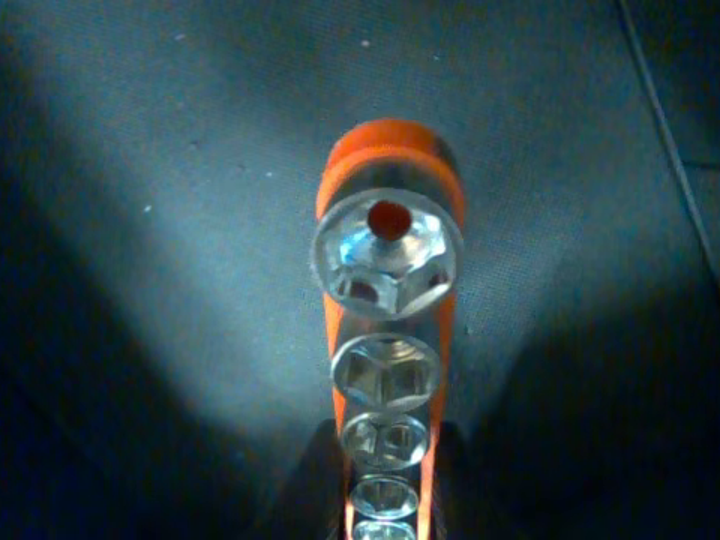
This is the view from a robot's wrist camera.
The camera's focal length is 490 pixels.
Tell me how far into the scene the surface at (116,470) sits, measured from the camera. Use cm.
14.5 cm

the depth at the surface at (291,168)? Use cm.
11.9 cm

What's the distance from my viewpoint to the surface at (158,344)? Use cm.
13.4 cm

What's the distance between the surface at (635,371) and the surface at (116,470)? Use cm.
15.0 cm

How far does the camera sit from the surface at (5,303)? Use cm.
13.2 cm

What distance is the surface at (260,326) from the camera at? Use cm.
13.1 cm

